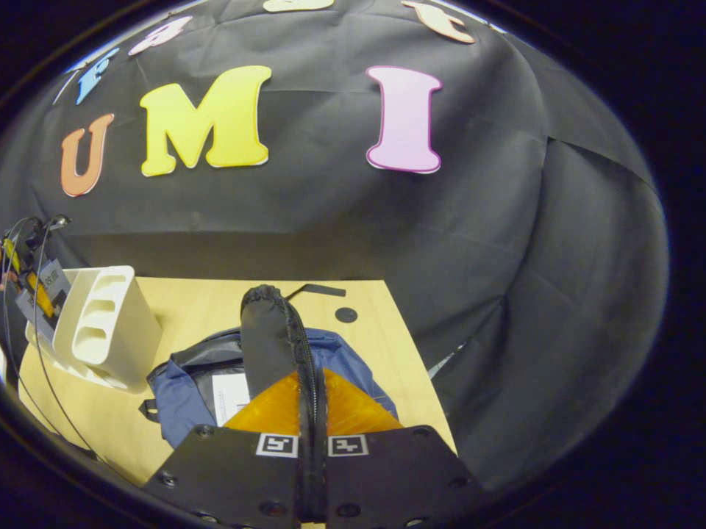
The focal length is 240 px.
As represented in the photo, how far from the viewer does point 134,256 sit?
0.531 meters

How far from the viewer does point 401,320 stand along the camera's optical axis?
1.922 ft

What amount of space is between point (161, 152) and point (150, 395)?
0.649 metres

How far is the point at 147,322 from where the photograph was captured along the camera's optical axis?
358mm

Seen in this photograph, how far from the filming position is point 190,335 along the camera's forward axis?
0.439 meters

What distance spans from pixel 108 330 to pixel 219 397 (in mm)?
235

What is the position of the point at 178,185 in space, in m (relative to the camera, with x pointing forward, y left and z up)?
(0.464, 0.421, 0.244)

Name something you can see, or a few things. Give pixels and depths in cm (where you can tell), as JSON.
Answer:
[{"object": "wooden table", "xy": [197, 308], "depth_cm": 52.1}, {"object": "bookshelf", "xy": [101, 330]}, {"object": "white book", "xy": [230, 397], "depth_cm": 30.6}, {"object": "black strap", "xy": [318, 289], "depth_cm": 66.1}, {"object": "blue schoolbag", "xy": [182, 397], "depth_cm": 26.9}]

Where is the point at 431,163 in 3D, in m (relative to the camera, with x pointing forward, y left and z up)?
(0.495, -0.188, 0.263)

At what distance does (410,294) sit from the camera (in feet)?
2.407

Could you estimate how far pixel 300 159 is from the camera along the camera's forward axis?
1.570 feet

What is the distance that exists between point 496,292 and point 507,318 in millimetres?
117

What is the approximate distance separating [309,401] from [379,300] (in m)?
0.566

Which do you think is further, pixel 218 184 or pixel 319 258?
pixel 319 258

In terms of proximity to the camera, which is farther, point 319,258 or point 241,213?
point 319,258

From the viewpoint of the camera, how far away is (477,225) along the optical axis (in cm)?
60.7

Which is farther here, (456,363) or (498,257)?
(456,363)

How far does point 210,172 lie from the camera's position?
18.32 inches
